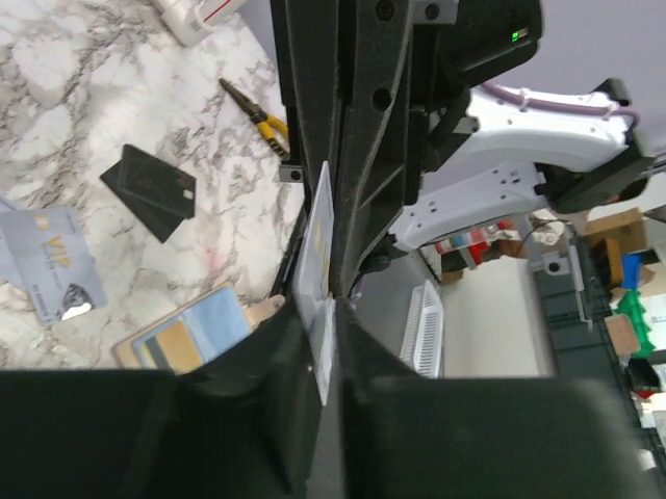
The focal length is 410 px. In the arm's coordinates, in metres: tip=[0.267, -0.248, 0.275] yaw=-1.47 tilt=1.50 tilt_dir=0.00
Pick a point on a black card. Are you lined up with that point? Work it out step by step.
Black card: at (149, 179)
Where the gripper would land if lowered vertically: (11, 402)
Offset right in the image: about 0.037 m
Offset up in the image: about 0.229 m
Image right, in the arm's axes = (cos(yaw), sin(yaw)) = (cos(-1.47), sin(-1.47)) = (0.101, -0.995)
Image up, in the arm's axes = (-sin(yaw), cos(yaw)) = (0.995, 0.101)
Move = offset right * image right + offset up * image up = 0.037 * (0.101, -0.995) + 0.229 * (0.995, 0.101) = (0.232, -0.014) m
Target = tip + move = (0.267, -0.248) + (0.232, -0.014) = (0.499, -0.262) m
Distance to move = sqrt(0.232^2 + (-0.014)^2) = 0.232 m
Lined up (within 0.02 m)? 0.232 >= 0.02, so no
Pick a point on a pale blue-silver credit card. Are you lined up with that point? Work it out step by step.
Pale blue-silver credit card: at (45, 239)
Where the gripper would land if lowered vertically: (11, 402)
Offset right in the image: about -0.024 m (measured parallel to the ground, though from here the point appears right of the landing spot)
Offset up in the image: about 0.119 m
Image right, in the arm's axes = (cos(yaw), sin(yaw)) = (cos(-1.47), sin(-1.47)) = (0.101, -0.995)
Image up, in the arm's axes = (-sin(yaw), cos(yaw)) = (0.995, 0.101)
Move = offset right * image right + offset up * image up = -0.024 * (0.101, -0.995) + 0.119 * (0.995, 0.101) = (0.116, 0.036) m
Target = tip + move = (0.267, -0.248) + (0.116, 0.036) = (0.383, -0.212) m
Distance to move = sqrt(0.116^2 + 0.036^2) = 0.121 m
Lined up (within 0.02 m)? 0.121 >= 0.02, so no
